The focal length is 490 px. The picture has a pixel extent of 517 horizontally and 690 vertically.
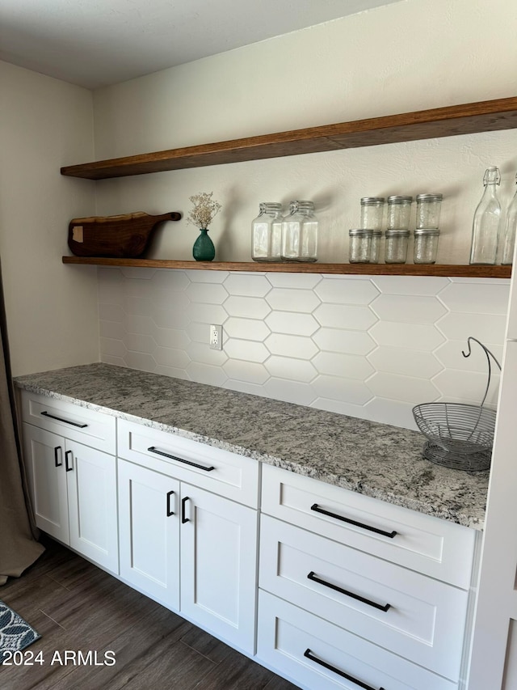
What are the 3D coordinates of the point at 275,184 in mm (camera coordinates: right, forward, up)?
(71, 2100, 690)

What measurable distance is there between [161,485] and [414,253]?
1294 mm

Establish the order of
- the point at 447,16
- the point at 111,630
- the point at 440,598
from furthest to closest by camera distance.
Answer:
the point at 111,630, the point at 447,16, the point at 440,598

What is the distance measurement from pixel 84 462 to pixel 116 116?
1811 millimetres

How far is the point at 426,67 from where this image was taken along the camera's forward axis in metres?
1.69

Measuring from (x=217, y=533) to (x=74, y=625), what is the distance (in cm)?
81

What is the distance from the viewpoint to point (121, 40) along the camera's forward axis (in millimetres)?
2084

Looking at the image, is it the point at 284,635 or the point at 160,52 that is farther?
the point at 160,52

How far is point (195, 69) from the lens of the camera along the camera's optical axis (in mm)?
2283

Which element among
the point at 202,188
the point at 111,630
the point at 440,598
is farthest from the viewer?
the point at 202,188

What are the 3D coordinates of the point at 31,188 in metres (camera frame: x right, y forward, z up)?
(-1.16, 2.50, 0.80)

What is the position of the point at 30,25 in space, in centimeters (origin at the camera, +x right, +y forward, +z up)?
(-92, 198, 129)

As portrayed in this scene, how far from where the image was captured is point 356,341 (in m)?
1.95

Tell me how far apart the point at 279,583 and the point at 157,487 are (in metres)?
0.60

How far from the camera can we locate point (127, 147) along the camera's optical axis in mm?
2609

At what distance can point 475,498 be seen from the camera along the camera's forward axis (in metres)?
1.32

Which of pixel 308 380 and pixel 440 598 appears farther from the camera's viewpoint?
pixel 308 380

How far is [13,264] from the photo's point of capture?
8.11 feet

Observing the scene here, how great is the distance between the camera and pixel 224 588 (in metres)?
1.78

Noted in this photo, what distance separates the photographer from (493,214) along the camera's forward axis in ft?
5.09

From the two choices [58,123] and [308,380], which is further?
[58,123]

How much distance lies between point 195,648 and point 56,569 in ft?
2.86

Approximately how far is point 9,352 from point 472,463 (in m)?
2.12
